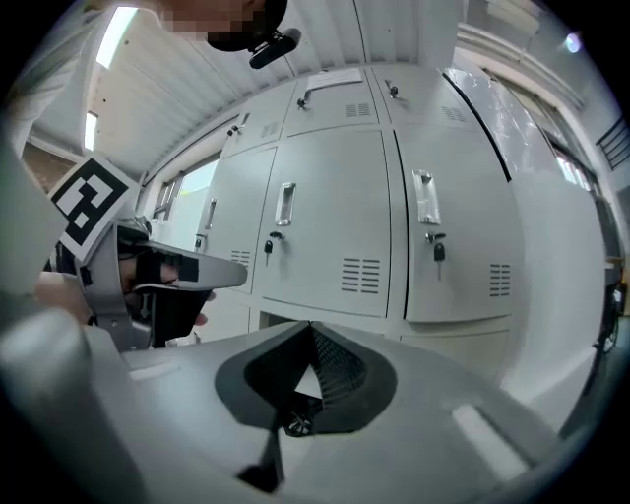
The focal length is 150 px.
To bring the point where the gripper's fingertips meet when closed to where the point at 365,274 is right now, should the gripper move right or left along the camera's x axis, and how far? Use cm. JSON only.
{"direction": "right", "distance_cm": 9.8}

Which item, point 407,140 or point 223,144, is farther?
point 223,144

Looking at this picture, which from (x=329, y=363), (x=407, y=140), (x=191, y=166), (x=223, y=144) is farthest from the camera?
(x=191, y=166)

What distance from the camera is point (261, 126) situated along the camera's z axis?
16.84 inches

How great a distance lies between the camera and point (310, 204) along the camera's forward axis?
1.016 ft

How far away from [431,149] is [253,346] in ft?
1.434

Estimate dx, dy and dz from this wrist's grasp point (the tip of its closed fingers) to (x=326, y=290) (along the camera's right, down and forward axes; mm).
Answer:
(29, 25, 164)

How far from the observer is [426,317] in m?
0.196

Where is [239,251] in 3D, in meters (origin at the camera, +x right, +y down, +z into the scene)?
(-0.190, 0.007, 0.353)

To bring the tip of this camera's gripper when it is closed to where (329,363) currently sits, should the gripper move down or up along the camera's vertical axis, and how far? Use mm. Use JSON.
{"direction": "down", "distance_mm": 20}

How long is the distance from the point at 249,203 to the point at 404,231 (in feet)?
1.210

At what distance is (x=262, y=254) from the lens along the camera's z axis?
1.078ft

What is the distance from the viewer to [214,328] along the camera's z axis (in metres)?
0.347

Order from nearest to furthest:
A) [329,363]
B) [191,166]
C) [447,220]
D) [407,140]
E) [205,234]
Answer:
[329,363] → [447,220] → [407,140] → [205,234] → [191,166]

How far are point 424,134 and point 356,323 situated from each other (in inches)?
17.52

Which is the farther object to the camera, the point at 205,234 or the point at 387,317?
the point at 205,234

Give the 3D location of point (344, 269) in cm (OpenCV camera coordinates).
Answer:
(5.4, 3.7, 26.7)

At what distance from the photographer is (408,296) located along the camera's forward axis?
8.82 inches

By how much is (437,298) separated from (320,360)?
0.225 meters

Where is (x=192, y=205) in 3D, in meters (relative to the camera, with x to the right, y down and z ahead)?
(-1.785, -0.639, 1.765)

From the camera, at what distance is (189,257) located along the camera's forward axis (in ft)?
0.298

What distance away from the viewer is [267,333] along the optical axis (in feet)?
0.278

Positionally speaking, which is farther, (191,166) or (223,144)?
(191,166)

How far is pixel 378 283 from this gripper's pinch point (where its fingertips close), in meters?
0.182

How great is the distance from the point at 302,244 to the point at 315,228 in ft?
0.135

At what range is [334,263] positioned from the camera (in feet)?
0.900

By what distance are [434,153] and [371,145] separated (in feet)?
0.473
